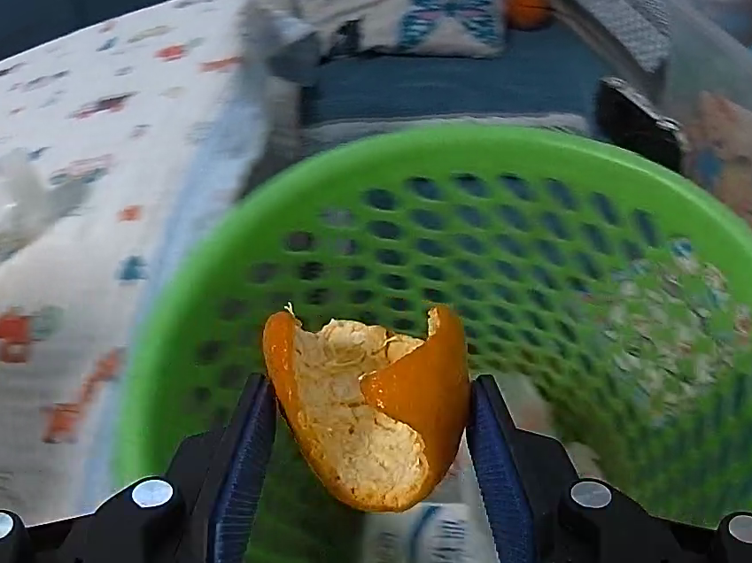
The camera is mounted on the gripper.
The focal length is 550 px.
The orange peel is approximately 3.7 centimeters in width.
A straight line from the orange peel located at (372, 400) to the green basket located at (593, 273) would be 21.3 centimeters long.
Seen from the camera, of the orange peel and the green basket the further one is the green basket.
